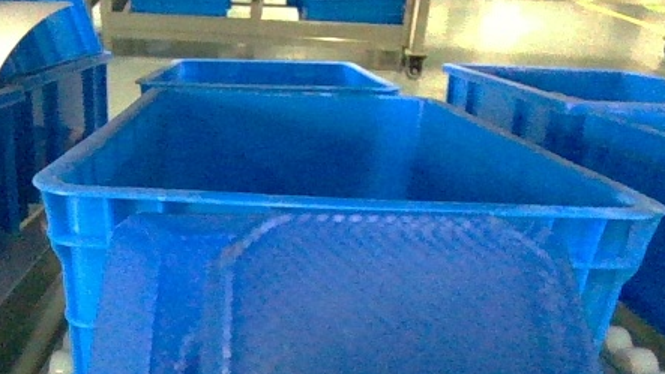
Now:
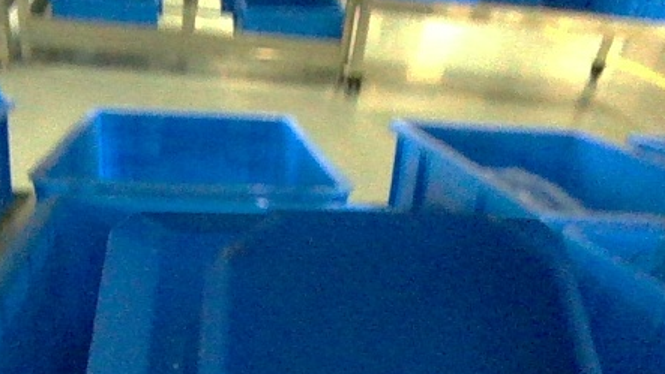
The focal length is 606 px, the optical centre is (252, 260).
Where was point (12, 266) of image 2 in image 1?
[138, 108]
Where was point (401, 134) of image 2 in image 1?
[452, 73]
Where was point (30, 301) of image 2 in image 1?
[148, 143]
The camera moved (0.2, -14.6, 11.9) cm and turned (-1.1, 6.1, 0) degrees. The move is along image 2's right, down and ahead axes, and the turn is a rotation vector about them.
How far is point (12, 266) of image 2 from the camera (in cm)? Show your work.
In image 1: (138, 108)
Lens distortion: small
Corrected for the turn = (138, 108) rotated by (1.1, -6.1, 0) degrees = (69, 91)
Shift in y = 91 − 266 = -175 px
Pixels from centre = 91 − 260 = -169 px
Depth = (focal length × move down − pixels from centre × move ahead) ÷ shift = (606 × (-14.6) − (-169) × 11.9) ÷ (-175) = (-8847.6 − (-2011.1)) ÷ (-175) = -6836.5 ÷ (-175) = 39.1 cm
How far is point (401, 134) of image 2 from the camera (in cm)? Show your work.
In image 1: (452, 73)
Lens distortion: small
Corrected for the turn = (452, 73) rotated by (1.1, -6.1, 0) degrees = (384, 66)
Shift in y = 66 − 134 = -68 px
Pixels from centre = 66 − 260 = -194 px
Depth = (focal length × move down − pixels from centre × move ahead) ÷ shift = (606 × (-14.6) − (-194) × 11.9) ÷ (-68) = (-8847.6 − (-2308.6)) ÷ (-68) = -6539 ÷ (-68) = 96.2 cm
